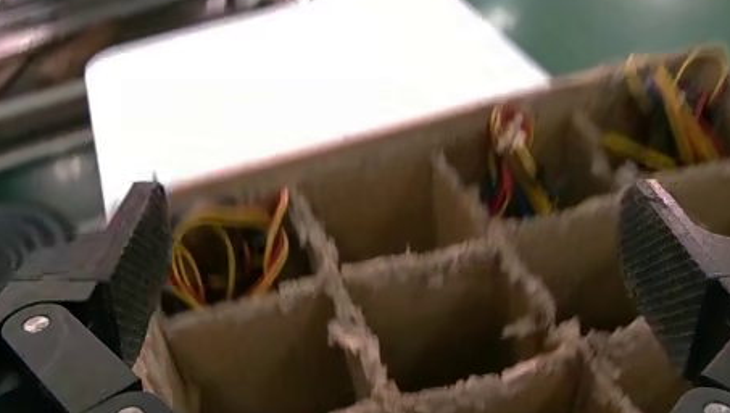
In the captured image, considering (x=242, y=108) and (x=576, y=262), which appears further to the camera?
(x=242, y=108)

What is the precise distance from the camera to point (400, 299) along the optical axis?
0.389 meters

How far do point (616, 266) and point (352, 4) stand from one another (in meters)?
0.693

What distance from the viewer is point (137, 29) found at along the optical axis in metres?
1.712

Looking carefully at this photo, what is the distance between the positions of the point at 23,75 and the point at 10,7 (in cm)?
39.0

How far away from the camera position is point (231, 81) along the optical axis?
2.967 ft

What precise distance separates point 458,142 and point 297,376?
0.575 feet

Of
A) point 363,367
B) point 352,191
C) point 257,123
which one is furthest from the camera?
point 257,123

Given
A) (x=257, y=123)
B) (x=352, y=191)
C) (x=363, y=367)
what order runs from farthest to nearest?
(x=257, y=123) > (x=352, y=191) > (x=363, y=367)

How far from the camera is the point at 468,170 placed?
1.523 feet

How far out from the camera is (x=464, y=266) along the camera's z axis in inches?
15.20

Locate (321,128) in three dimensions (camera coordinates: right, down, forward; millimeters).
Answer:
(-52, -92, 821)

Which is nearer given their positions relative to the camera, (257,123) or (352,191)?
(352,191)

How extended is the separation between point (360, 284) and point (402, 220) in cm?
10.7

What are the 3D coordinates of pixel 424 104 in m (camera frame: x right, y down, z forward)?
(0.070, -0.122, 0.832)

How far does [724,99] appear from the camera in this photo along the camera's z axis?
0.454m

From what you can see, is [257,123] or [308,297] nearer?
[308,297]

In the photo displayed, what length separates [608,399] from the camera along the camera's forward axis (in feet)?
1.067

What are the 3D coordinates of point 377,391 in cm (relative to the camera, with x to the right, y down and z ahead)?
(0.6, 8.5, 33.2)

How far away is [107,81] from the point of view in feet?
3.094

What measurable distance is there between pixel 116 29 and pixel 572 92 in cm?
151.6

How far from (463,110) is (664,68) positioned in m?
0.126

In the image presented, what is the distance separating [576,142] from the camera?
1.511ft
